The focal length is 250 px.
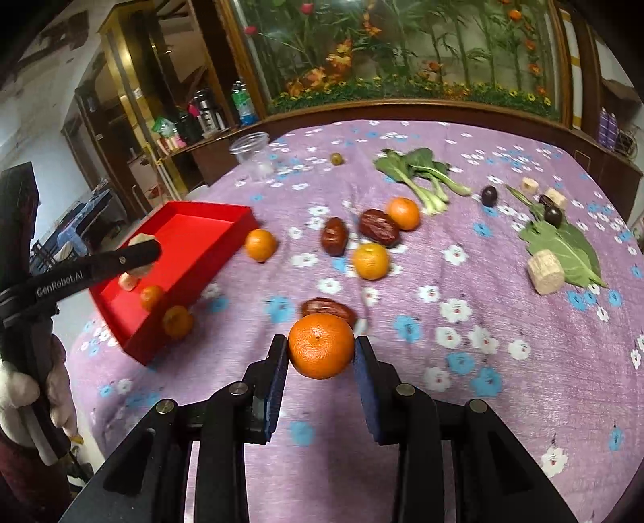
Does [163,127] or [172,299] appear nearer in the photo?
[172,299]

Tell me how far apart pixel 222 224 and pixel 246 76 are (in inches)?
54.16

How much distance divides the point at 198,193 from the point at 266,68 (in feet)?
3.852

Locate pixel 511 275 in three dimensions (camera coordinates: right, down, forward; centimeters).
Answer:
(18.2, -0.2, 18.1)

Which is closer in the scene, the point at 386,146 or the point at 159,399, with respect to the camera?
the point at 159,399

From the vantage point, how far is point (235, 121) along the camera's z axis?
135.3cm

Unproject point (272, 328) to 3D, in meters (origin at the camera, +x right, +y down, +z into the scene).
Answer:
(-0.039, 0.044, 0.206)

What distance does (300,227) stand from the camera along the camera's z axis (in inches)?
11.87

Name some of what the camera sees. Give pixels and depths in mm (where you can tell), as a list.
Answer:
- orange mandarin (321, 346): 107 mm
- counter (537, 396)
- red date (328, 309)
- clear plastic cup (250, 150)

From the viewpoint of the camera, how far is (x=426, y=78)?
857 millimetres

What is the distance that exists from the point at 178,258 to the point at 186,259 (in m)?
0.020

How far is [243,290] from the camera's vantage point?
250mm

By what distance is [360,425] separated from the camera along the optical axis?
137mm

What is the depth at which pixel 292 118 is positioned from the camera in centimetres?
122.9

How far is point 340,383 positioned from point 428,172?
0.318m

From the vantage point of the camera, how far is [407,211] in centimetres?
23.4

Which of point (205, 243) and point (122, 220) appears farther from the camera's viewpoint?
point (122, 220)

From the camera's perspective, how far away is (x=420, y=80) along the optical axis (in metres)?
0.878
